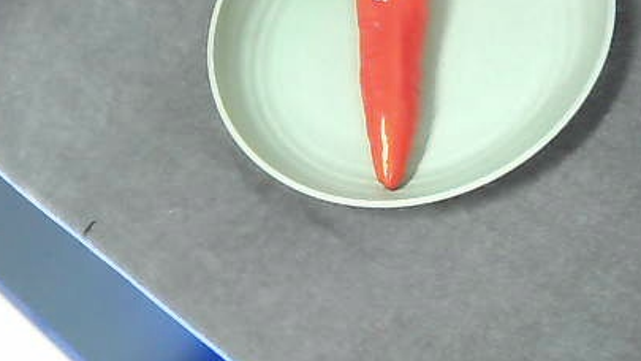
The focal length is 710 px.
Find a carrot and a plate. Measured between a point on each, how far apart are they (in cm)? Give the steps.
Carrot: at (391, 41), depth ≈ 34.1 cm
Plate: at (505, 48), depth ≈ 35.6 cm
Difference in the image plane ≈ 5.8 cm
Depth difference = 35.6 - 34.1 = 1.5 cm
Straight-line distance = sqrt(difference in the image plane^2 + depth difference^2) = sqrt(5.8^2 + 1.5^2) = 6.0 cm
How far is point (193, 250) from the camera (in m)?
0.374
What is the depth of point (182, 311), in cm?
36.5
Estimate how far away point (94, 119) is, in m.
0.413
